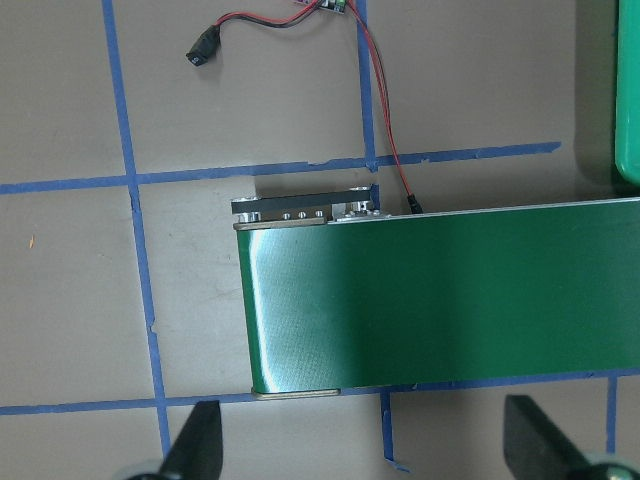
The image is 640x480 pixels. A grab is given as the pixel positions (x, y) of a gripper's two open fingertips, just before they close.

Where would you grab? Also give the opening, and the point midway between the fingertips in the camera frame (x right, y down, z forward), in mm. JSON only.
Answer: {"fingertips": [[191, 35], [224, 59]], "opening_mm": 37, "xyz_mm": [-108, -183, 438]}

